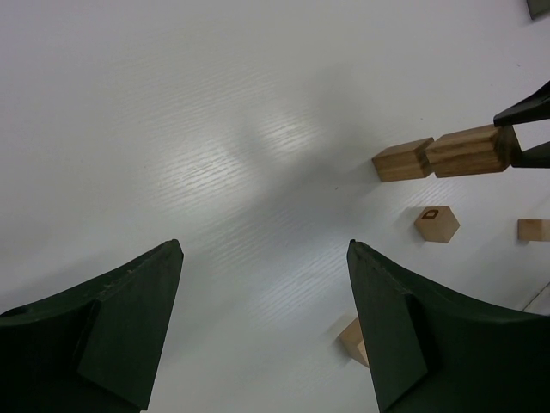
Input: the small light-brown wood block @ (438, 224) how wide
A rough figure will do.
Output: 0.04 m
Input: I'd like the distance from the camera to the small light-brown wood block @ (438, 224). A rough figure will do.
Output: 0.36 m
